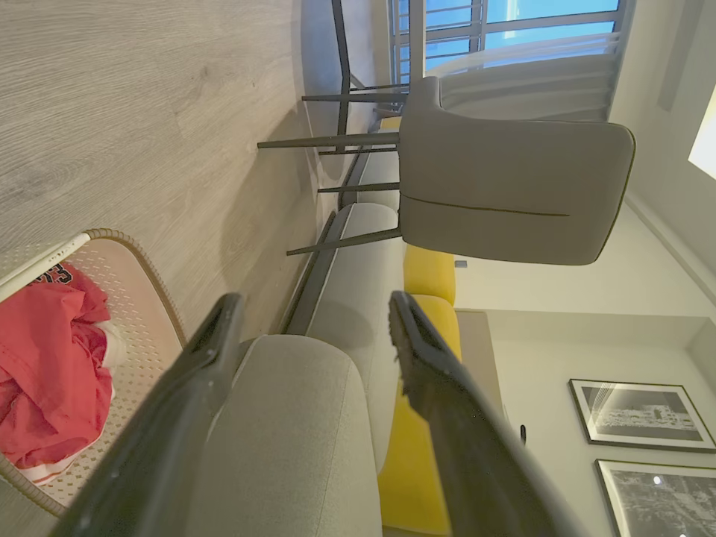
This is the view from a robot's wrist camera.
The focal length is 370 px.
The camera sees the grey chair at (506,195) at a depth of 0.95 meters.
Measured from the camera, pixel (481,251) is 1.10 meters away.
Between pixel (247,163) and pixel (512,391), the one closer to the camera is pixel (247,163).
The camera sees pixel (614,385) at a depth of 2.28 meters.
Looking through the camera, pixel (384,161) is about 2.20 meters away.
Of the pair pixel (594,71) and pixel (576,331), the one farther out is pixel (594,71).
